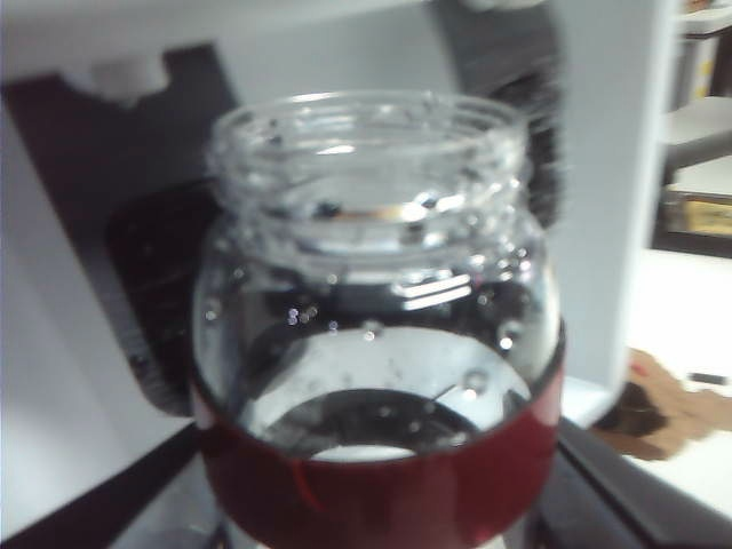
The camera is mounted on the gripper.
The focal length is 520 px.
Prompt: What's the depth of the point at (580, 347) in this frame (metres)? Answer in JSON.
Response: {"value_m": 0.248}

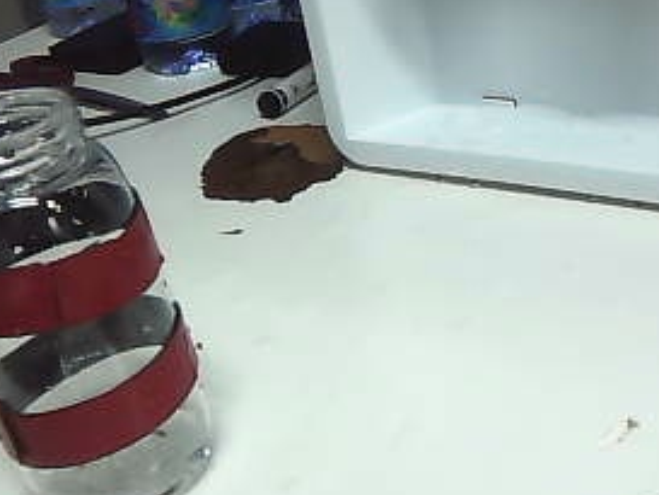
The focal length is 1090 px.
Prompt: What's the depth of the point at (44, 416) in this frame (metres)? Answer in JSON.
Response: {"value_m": 0.332}

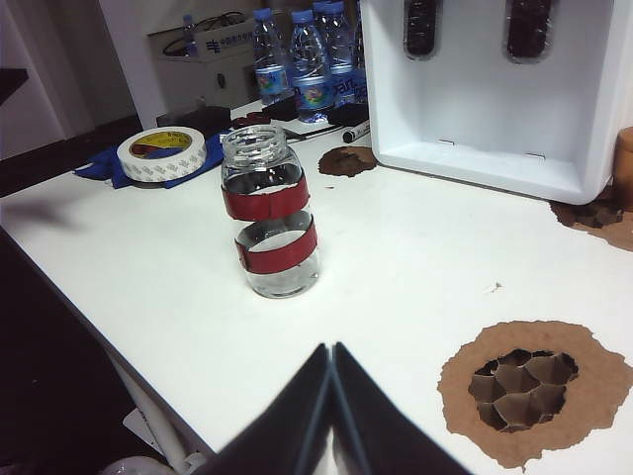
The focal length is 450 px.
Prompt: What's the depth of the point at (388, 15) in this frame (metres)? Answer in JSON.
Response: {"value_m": 0.468}

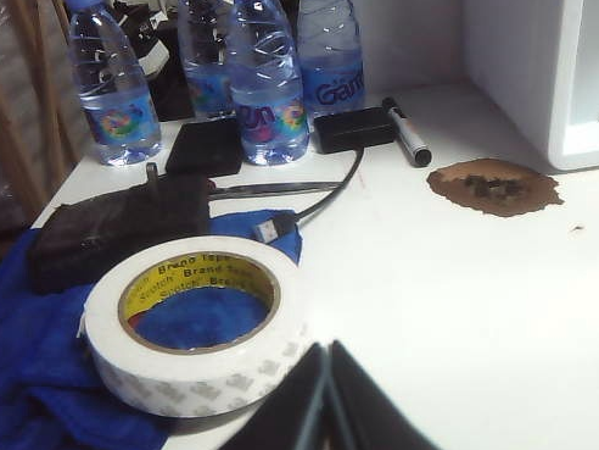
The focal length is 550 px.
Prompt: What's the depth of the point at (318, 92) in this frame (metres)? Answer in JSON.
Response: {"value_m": 0.563}

